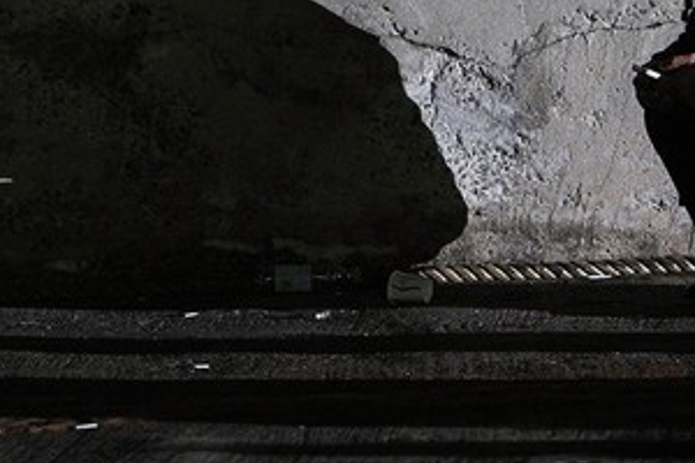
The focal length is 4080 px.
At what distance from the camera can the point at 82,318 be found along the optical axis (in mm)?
10405

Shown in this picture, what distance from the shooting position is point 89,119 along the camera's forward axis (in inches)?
424

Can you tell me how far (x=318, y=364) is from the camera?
9.19 metres

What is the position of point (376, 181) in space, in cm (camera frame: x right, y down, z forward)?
(8, -13, 1085)

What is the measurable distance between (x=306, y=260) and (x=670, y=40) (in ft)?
3.74

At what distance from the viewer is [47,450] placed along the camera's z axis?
7.79 m

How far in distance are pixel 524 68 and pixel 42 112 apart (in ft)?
4.18

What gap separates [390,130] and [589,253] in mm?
647

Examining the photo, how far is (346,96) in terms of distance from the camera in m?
10.8

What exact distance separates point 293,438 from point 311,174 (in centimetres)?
310

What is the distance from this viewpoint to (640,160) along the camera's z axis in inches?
428

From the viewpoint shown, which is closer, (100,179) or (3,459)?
(3,459)

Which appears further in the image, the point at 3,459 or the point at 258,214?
the point at 258,214

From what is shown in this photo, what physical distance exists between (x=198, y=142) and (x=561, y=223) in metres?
1.00

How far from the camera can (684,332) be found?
30.9ft

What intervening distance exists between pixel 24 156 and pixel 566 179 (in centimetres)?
144

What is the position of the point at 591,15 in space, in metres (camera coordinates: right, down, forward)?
(0.64, -0.57, 10.71)

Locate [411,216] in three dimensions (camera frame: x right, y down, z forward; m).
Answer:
(0.17, -0.04, 10.91)

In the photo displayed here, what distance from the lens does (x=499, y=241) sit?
1095cm

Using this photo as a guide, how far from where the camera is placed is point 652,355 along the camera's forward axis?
8.95m
